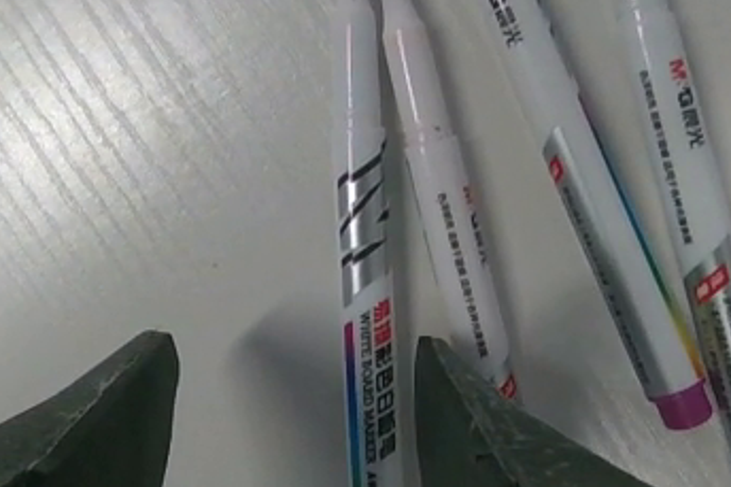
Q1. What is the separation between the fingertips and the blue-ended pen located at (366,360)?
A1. 0.010 meters

